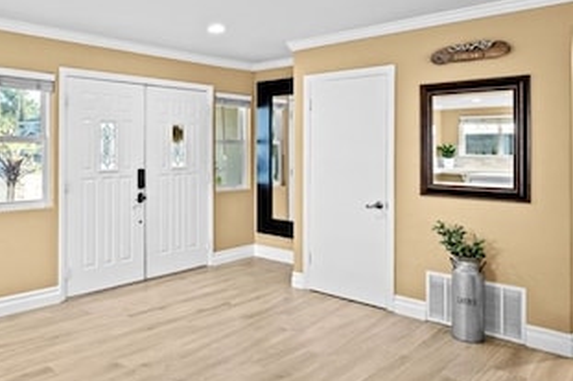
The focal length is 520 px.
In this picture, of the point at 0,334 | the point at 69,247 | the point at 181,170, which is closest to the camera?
the point at 0,334

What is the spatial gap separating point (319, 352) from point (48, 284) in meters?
2.50

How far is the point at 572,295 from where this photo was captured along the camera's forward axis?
4.16 meters

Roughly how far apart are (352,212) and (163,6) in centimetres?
261

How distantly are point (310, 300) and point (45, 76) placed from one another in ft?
10.7

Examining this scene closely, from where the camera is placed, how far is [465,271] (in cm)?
429

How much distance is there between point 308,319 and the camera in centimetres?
461

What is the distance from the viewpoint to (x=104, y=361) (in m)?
3.47

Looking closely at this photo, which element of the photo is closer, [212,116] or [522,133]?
[522,133]

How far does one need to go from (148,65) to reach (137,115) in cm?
57

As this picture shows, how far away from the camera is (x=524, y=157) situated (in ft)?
13.9

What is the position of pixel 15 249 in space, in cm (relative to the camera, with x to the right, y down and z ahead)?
(-240, 53, 425)

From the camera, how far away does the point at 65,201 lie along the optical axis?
461 centimetres

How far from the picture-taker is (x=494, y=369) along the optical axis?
12.7 feet

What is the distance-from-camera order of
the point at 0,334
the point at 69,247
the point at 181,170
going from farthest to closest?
1. the point at 181,170
2. the point at 69,247
3. the point at 0,334

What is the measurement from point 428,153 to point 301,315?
5.80 ft

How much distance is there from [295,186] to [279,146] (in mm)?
912

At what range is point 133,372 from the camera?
11.0 feet

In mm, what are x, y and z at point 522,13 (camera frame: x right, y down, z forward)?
(1716, -1345, 4168)

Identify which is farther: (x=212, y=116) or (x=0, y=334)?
(x=212, y=116)

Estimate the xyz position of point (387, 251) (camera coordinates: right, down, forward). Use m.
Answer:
(0.85, 0.52, 4.94)

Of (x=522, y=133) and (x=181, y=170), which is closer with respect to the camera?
(x=522, y=133)

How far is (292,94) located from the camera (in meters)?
6.51
